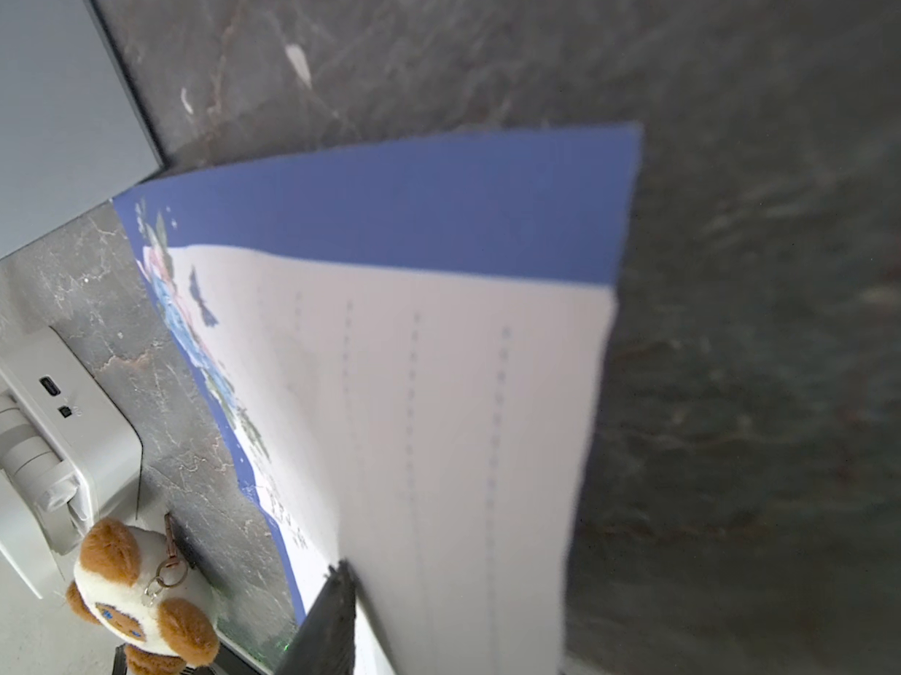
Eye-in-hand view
Operator: From the tips of the fingers, how far forward along the approach axis is the small plush toy (cm)? Leave out the unit.
Robot: 7.9
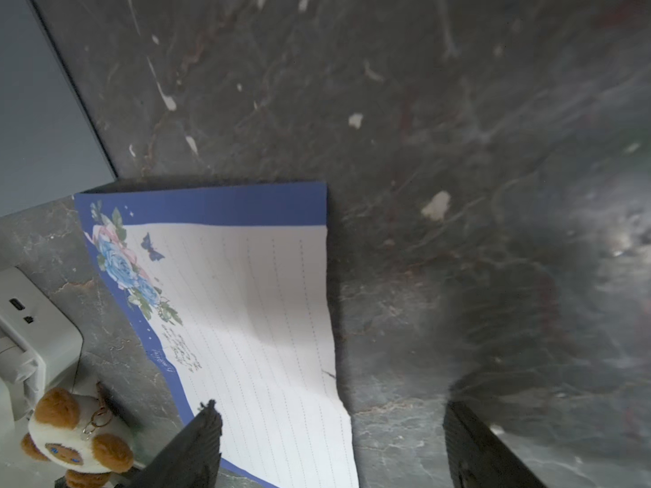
Operator: From the tips of the fingers, how far forward along the approach axis is the letter paper located at (258,334) (cm)? Leave out the unit.
Robot: 3.3
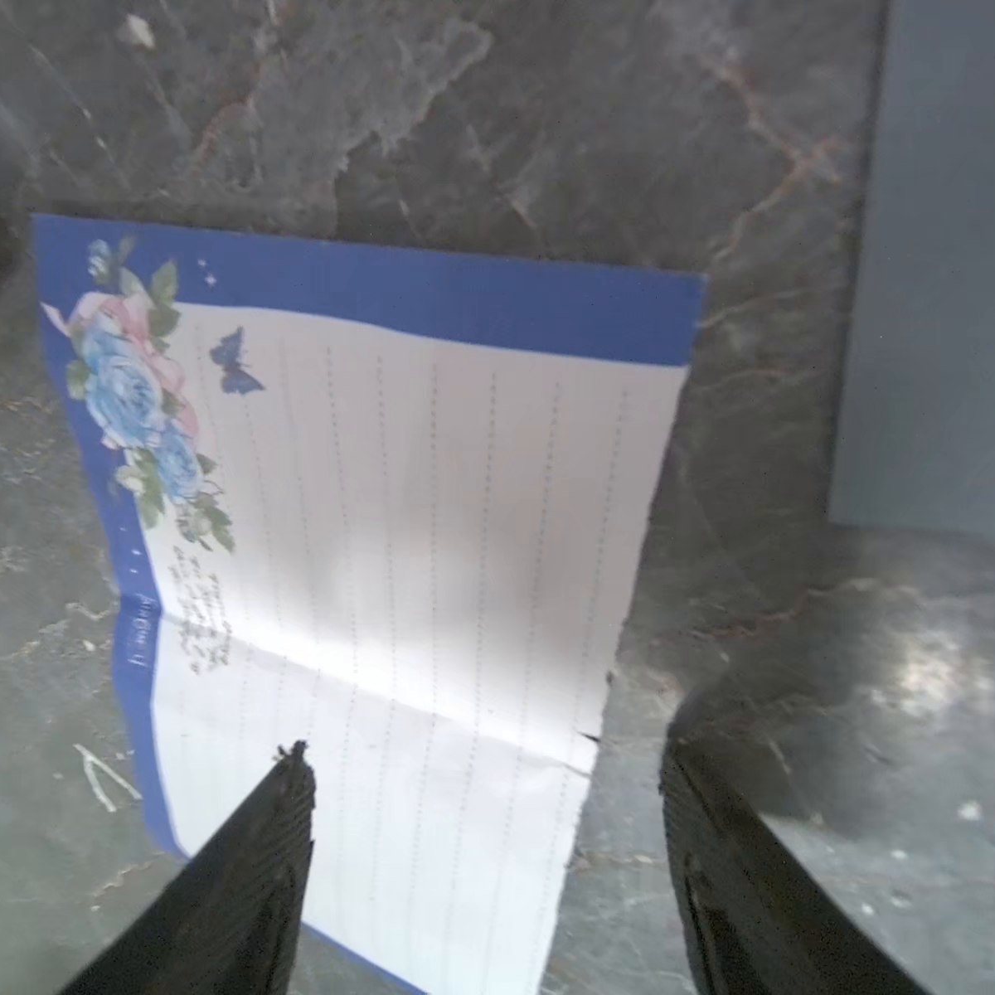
Operator: From the tips of the fingers, how far forward along the approach axis is the blue-bordered letter paper located at (382,560) (cm)? Leave out the unit.
Robot: 2.3
